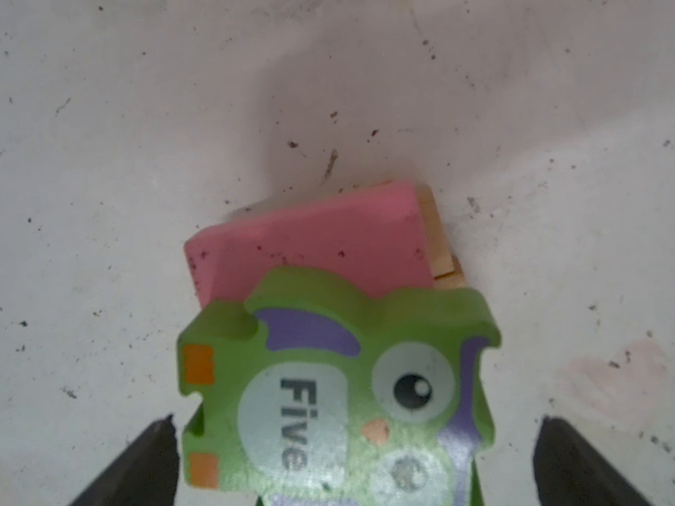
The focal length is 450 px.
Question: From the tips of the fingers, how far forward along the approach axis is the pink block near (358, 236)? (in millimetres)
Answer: 32 mm

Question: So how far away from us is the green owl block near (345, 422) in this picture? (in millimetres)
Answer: 98 mm

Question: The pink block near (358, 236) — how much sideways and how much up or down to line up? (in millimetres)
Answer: right by 2 mm and up by 28 mm

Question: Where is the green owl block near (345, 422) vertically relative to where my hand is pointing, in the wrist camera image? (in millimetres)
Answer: up by 1 mm

